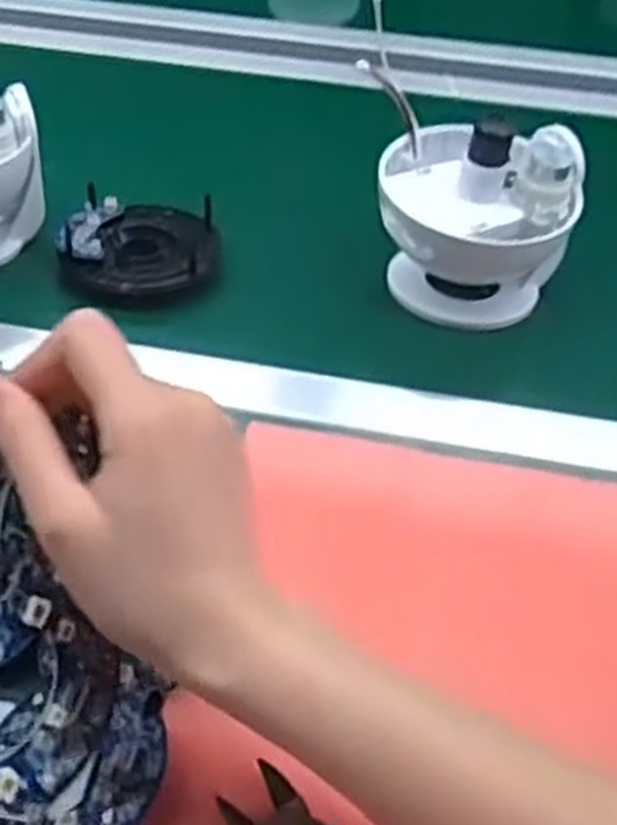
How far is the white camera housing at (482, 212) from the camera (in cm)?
63.2
